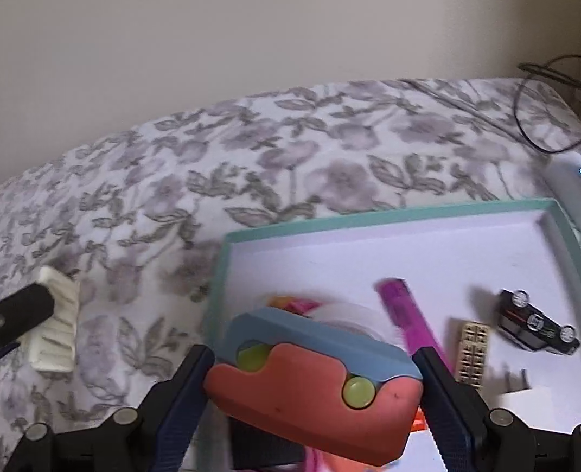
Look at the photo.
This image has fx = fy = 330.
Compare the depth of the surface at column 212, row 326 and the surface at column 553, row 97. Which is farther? The surface at column 553, row 97 is further.
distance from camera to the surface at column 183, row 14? Maybe 39.7 centimeters.
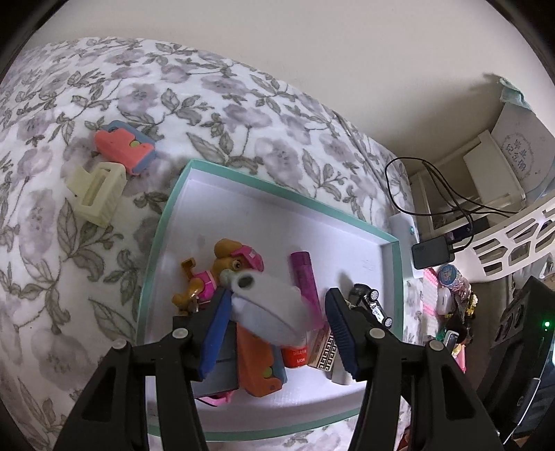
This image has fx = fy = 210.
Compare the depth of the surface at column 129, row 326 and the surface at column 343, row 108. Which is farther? The surface at column 343, row 108 is further.
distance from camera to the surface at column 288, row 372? Maybe 17.7 centimeters.
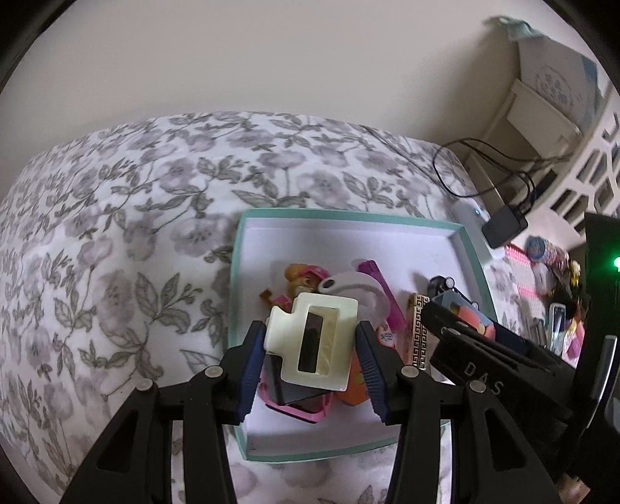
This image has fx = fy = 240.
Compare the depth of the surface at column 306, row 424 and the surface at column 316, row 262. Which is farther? The surface at column 316, row 262 is further.
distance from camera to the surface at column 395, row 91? Maybe 36.7 centimeters.
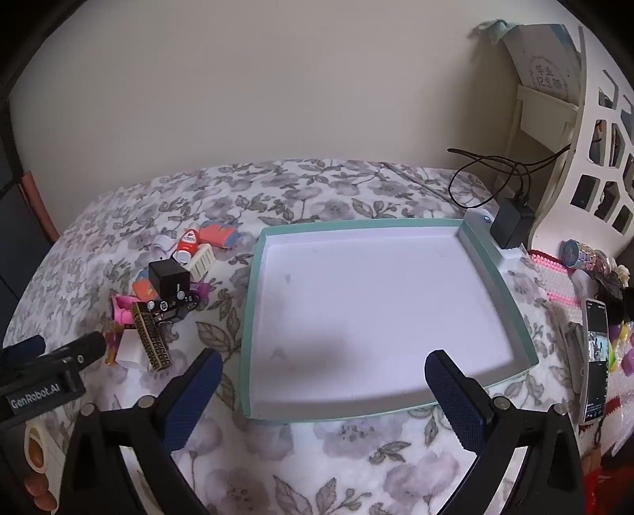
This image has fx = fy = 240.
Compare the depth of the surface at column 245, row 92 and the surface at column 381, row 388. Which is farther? The surface at column 245, row 92 is further.
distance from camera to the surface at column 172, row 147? Maybe 51.7 centimeters.
